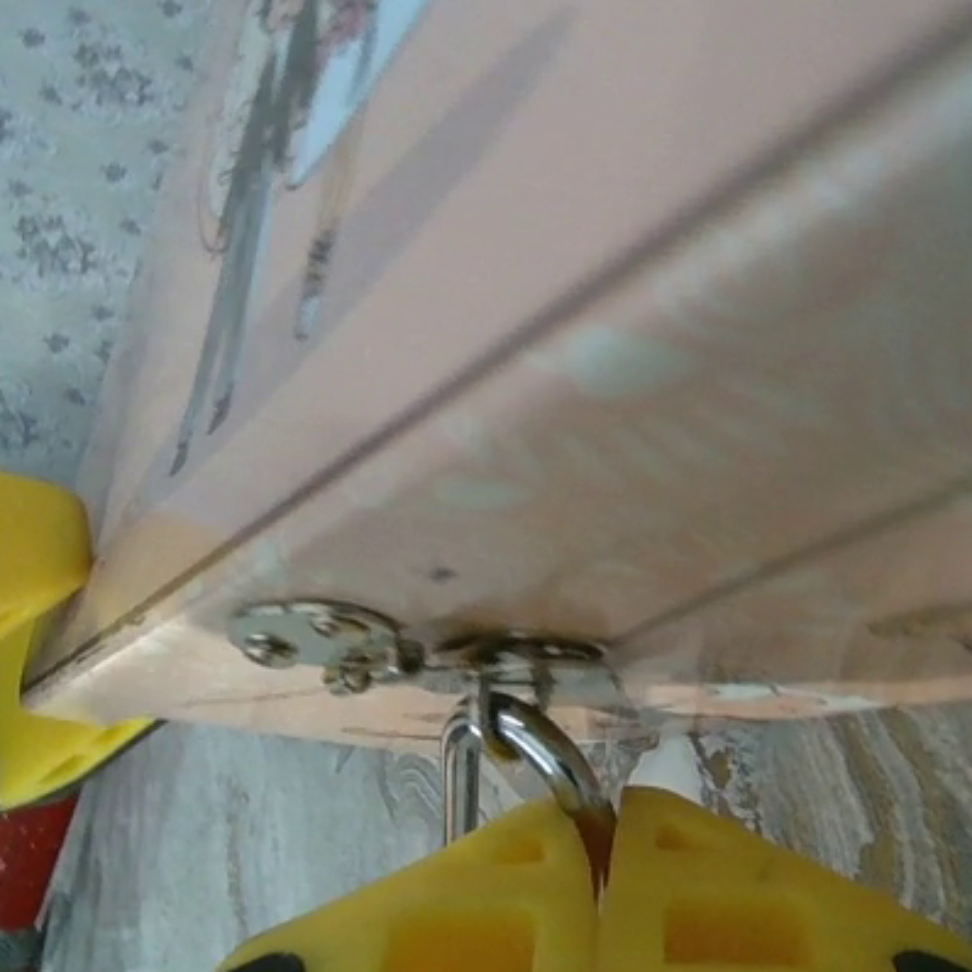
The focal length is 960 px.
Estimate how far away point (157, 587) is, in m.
0.099
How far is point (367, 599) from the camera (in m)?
0.081
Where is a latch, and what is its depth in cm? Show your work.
Pixel: (357, 645)
Edges: (232, 643), (607, 661)
Size in pixels = sqrt((607 - 232)^2 + (661 - 643)^2) = 375 px
Real size: about 3.7 cm
Depth = focal length * real size / size in pixels = 960 * 3.7 / 375 = 9.5 cm
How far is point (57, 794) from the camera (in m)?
0.206
